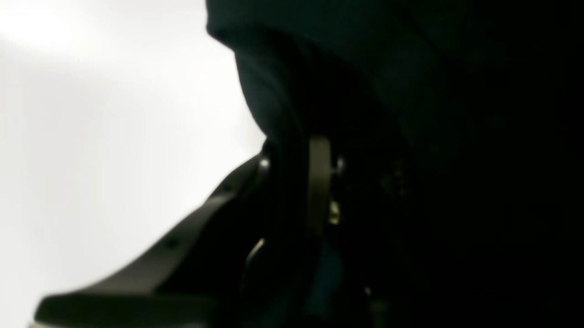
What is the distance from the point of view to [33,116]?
0.13m

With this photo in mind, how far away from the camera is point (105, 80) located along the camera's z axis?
119mm

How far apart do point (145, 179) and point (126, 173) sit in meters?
0.01

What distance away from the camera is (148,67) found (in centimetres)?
11.5

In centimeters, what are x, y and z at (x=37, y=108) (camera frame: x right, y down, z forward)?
(-13.5, -3.0, 12.6)

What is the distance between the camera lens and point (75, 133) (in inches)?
4.88

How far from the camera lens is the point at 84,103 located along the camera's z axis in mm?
122

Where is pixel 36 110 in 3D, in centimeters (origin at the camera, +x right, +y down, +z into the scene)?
(-13.6, -2.9, 12.7)

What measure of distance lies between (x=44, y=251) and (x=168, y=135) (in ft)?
0.33

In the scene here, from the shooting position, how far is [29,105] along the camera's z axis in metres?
0.13

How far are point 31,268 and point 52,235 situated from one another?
0.082 ft

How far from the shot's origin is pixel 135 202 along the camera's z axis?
0.404 feet

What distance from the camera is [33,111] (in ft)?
0.42

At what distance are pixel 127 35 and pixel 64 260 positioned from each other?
0.12 metres

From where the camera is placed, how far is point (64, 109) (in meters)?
0.12

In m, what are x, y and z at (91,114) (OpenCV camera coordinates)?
(-0.102, -0.026, 0.122)

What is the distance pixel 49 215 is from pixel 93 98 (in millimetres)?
71

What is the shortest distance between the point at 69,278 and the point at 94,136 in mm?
82
